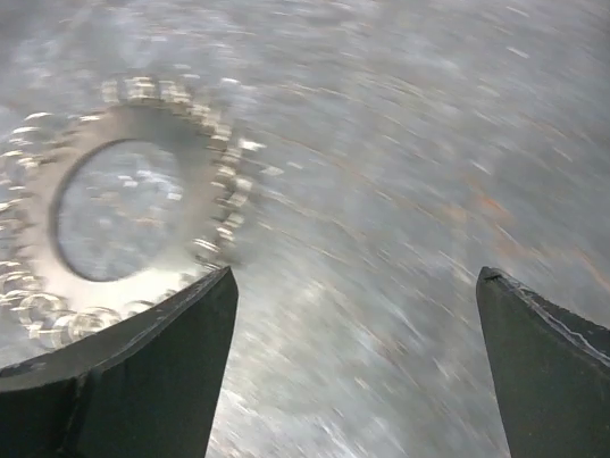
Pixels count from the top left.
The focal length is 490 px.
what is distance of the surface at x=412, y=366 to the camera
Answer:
Roughly 8.8 in.
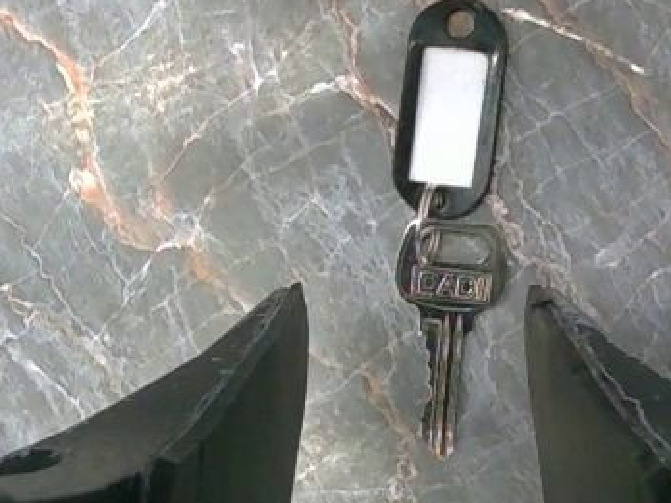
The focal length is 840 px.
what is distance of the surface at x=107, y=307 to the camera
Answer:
Roughly 7.9 in.
